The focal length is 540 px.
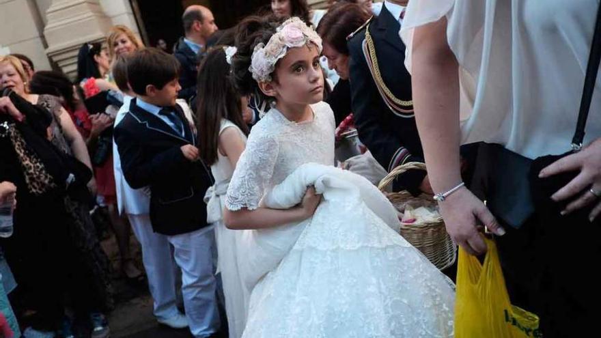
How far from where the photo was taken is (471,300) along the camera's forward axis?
135cm

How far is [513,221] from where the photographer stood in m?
1.24

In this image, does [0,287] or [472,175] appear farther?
[0,287]

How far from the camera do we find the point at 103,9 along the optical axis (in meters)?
7.40

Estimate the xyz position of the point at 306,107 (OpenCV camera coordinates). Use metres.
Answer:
(0.02, -0.26, 2.29)

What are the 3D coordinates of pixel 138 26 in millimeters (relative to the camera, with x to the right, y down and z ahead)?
(-2290, -2006, 7570)

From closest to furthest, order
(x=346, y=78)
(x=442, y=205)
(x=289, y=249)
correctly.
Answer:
1. (x=442, y=205)
2. (x=289, y=249)
3. (x=346, y=78)

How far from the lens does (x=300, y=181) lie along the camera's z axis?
203 centimetres

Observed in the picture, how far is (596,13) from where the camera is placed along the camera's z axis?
3.58 feet

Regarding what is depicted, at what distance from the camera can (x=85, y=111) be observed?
5129 mm

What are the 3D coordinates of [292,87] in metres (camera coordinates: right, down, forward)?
(-0.03, -0.32, 2.10)

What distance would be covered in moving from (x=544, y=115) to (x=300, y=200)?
3.32 feet

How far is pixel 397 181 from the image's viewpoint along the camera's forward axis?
6.84 feet

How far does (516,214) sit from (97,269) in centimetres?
347

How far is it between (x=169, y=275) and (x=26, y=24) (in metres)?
5.09

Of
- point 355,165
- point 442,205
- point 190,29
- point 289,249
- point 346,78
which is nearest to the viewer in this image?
point 442,205

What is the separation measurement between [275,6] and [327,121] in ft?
6.89

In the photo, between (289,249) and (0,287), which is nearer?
(289,249)

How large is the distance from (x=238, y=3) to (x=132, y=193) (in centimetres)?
662

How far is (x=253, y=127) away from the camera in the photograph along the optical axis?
218cm

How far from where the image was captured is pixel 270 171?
2.09 metres

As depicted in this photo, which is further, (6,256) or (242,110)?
(6,256)

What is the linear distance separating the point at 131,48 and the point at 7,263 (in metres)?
2.39
